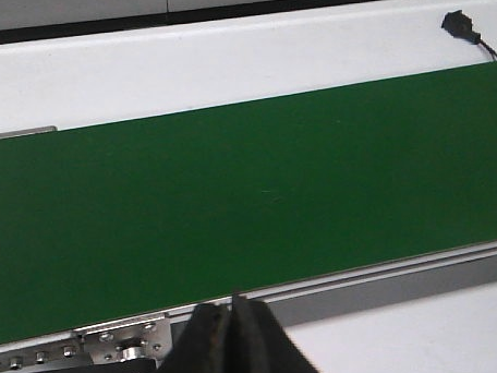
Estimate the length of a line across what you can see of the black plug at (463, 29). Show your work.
Actual size ≈ 4.3 cm
Edge pixels: (447, 13), (477, 43)
Size in pixels = √((477 − 447)² + (43 − 13)²) = 42 px
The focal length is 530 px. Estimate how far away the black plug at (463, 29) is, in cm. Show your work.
Distance = focal length × actual size ÷ size in pixels = 530 × 4.3 ÷ 42 = 54.3 cm
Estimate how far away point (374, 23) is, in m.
0.557
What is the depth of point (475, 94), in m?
0.405
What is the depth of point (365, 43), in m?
0.540
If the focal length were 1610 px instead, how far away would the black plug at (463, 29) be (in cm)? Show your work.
Distance = focal length × actual size ÷ size in pixels = 1610 × 4.3 ÷ 42 = 164.8 cm
